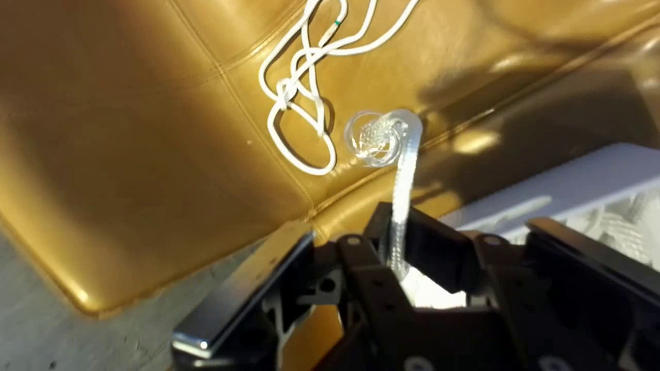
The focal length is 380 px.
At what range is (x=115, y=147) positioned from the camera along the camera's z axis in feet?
1.053

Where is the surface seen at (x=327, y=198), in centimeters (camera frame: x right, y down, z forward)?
(-0.2, 1.5, 45.8)

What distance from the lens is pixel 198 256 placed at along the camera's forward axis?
31.8 cm

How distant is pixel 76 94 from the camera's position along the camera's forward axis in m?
0.319

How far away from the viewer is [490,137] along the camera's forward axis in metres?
0.393

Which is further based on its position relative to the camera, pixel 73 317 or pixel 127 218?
pixel 73 317

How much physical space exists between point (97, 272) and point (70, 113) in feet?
0.456

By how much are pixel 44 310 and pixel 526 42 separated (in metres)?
0.515

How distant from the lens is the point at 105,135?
0.320m

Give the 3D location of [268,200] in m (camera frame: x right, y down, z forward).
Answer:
(-0.066, 0.016, 0.410)

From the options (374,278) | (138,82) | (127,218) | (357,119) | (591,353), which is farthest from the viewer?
(357,119)

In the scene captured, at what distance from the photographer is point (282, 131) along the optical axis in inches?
18.13

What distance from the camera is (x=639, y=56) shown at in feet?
1.111

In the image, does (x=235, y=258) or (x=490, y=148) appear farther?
(x=490, y=148)

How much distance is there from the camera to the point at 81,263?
0.256m

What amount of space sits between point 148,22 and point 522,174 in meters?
0.430

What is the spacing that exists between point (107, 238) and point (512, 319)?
0.278 m

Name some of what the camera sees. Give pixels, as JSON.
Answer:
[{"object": "held rope", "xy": [405, 181]}]
